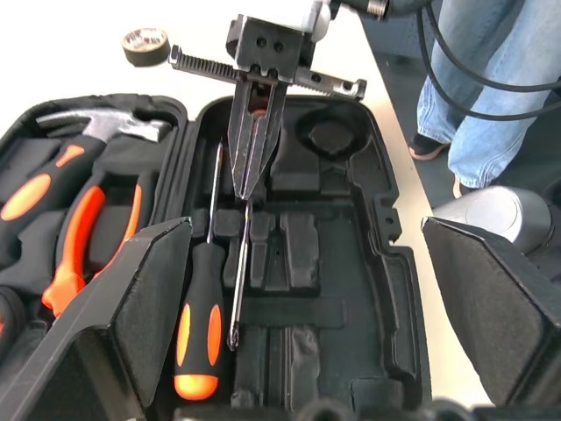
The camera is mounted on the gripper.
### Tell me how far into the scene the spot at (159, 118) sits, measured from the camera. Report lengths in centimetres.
28.3 centimetres or so.

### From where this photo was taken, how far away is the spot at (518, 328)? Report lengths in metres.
I'd estimate 0.063 metres.

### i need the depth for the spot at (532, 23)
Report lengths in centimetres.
It's roughly 67.1 centimetres from the lens.

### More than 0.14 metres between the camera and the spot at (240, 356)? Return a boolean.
True

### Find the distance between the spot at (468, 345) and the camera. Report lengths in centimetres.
Its depth is about 7.9 centimetres.

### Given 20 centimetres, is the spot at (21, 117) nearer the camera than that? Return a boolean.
False

